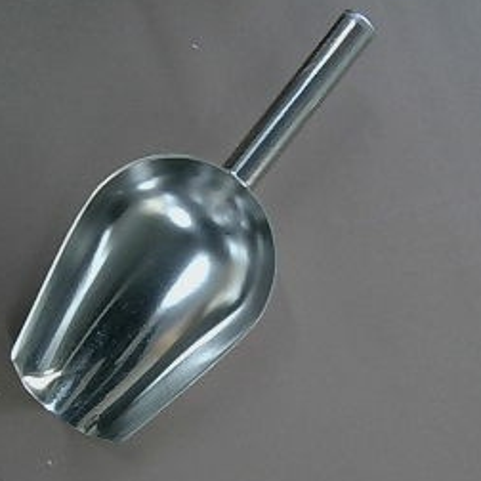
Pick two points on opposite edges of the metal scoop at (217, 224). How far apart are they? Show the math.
Physical size ≈ 7.9 cm
Endpoints: (150, 157), (271, 279)
Apparent size = √((271 − 150)² + (279 − 157)²) = 172 px
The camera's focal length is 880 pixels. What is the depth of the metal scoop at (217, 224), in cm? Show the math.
Depth = focal length × physical size / apparent size = 880 × 7.9 / 172 = 40.4 cm
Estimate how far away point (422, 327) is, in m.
0.462
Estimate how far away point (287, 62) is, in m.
0.456
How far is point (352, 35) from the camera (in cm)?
40.2
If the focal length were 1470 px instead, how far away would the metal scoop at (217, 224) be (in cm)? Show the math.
Depth = focal length × physical size / apparent size = 1470 × 7.9 / 172 = 67.5 cm
